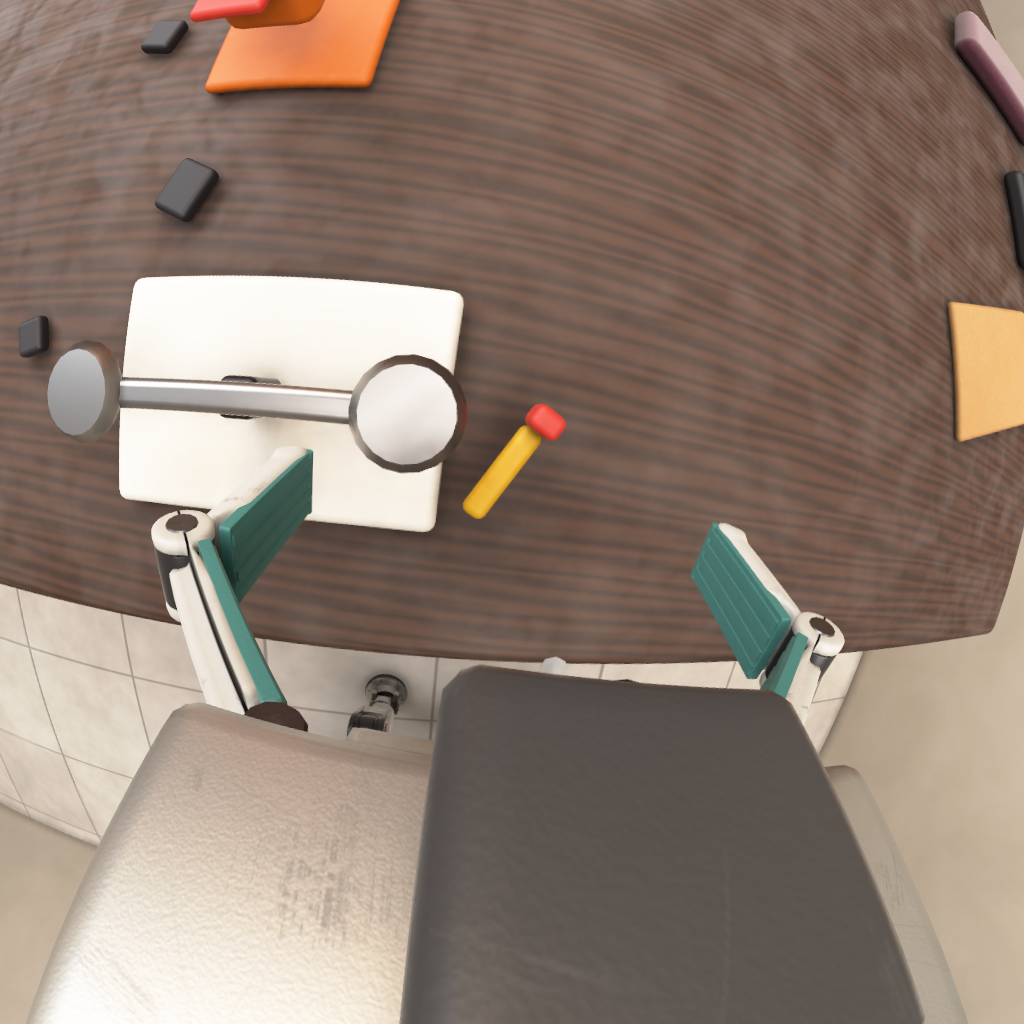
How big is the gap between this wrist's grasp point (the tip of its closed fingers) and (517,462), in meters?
0.06

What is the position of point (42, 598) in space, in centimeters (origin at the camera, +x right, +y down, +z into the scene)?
(-123.7, 22.8, 88.0)

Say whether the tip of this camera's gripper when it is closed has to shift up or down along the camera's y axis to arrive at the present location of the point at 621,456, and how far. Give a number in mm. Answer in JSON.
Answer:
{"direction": "up", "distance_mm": 31}

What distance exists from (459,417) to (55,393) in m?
0.18

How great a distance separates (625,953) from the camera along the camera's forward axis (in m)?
0.02

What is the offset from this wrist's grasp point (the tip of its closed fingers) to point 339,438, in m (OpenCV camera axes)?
(-0.082, -0.036, 0.051)

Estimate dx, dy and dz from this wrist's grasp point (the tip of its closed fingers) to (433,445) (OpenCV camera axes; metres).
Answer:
(-0.029, -0.025, 0.002)

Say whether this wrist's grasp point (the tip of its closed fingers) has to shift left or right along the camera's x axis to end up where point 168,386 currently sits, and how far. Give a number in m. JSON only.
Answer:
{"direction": "left", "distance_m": 0.135}

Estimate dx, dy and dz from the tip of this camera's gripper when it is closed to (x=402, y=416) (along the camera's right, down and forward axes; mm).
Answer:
(-39, -35, -2)

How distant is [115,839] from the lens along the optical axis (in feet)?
0.10

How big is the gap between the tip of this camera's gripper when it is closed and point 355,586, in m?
0.12

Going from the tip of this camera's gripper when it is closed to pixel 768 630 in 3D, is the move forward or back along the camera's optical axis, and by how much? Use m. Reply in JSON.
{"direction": "back", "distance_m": 0.045}

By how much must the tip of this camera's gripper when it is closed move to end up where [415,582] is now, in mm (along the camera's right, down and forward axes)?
(-52, 36, 86)

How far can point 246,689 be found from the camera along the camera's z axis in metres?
0.07

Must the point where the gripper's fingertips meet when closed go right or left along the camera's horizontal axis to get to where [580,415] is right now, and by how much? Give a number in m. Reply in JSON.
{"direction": "right", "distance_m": 0.035}

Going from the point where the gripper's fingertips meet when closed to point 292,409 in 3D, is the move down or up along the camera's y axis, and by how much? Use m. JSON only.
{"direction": "up", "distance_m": 0.039}

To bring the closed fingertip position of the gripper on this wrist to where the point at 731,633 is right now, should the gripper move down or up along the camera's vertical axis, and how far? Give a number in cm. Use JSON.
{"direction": "down", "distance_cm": 3.8}

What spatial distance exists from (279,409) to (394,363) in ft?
0.15

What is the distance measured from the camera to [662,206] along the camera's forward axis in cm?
23.2
